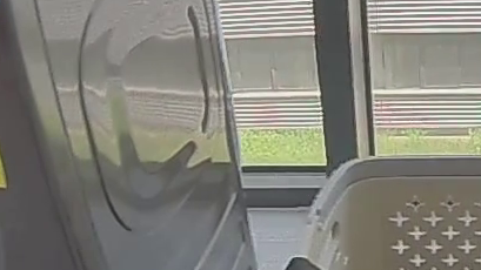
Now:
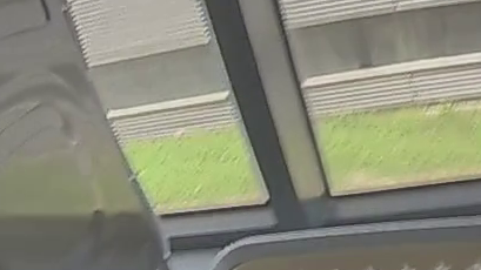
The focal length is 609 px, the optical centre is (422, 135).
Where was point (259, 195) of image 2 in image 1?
[301, 158]
